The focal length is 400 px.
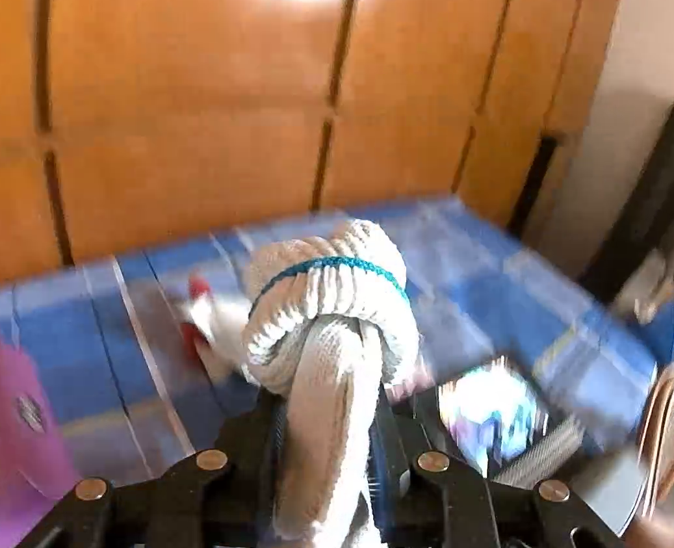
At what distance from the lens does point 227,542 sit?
6.3 centimetres

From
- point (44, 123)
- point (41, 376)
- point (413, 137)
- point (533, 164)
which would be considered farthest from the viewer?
point (533, 164)

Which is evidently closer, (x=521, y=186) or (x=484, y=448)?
(x=484, y=448)

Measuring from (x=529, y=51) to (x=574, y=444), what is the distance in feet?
2.901

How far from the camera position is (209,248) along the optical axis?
48.7 centimetres

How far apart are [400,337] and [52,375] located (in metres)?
0.332

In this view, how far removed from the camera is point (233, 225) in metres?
0.557

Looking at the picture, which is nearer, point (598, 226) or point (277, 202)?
point (277, 202)

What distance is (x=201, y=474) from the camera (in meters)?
0.070

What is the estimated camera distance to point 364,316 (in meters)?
0.107

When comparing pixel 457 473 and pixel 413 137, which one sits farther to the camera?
pixel 413 137

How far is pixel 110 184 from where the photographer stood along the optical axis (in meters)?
0.406

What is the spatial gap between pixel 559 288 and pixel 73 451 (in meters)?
0.689

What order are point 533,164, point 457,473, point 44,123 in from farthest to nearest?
1. point 533,164
2. point 44,123
3. point 457,473

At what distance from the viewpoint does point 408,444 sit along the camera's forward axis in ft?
0.281

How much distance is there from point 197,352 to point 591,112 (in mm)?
1439

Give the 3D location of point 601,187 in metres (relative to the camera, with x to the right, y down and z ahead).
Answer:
(0.944, -0.308, 1.174)

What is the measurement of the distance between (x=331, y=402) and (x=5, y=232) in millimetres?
457

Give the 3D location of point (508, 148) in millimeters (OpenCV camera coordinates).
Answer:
(434, -315, 908)

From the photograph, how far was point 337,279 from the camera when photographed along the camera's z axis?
107mm

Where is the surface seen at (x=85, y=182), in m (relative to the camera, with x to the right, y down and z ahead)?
(-0.286, -0.106, 0.383)

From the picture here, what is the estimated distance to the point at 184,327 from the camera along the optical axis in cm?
35.6

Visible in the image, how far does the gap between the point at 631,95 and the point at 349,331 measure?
147.0 cm
